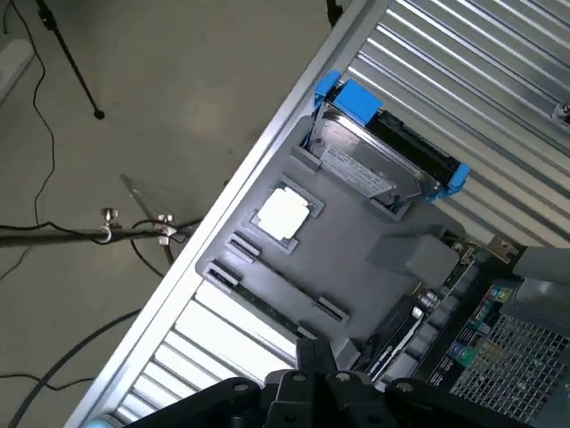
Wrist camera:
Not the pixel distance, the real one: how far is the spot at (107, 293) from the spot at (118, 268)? My estimate is 9 cm.
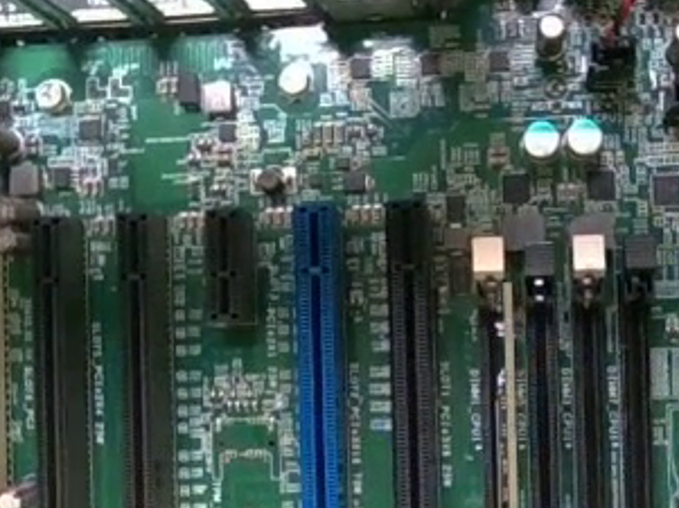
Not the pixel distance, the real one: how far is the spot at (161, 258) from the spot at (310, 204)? My estimate is 4 cm.
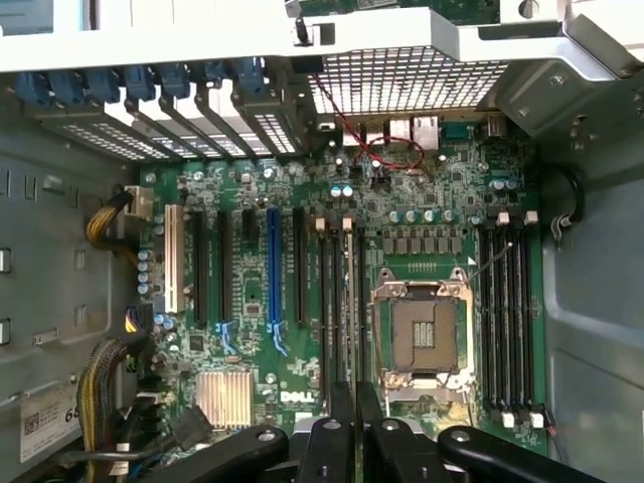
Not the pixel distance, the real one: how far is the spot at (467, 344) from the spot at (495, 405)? My estimate is 5 cm.
